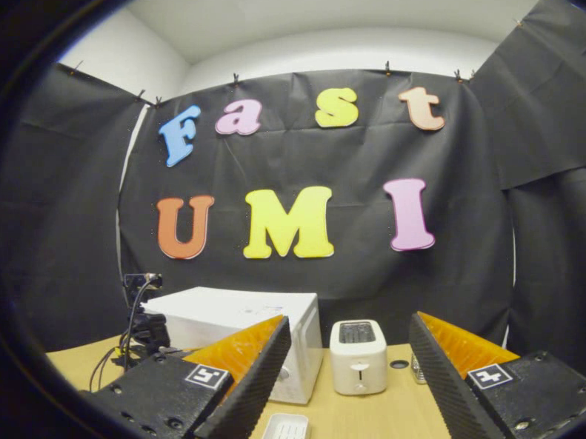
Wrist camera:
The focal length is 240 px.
straight-line distance the surface at (332, 277) to the microwave at (235, 323) - 0.487 meters
measured depth of the boxy white toaster at (358, 356) - 0.411 meters
the surface at (298, 156) vs the microwave at (235, 323) farther - The surface at (298, 156)
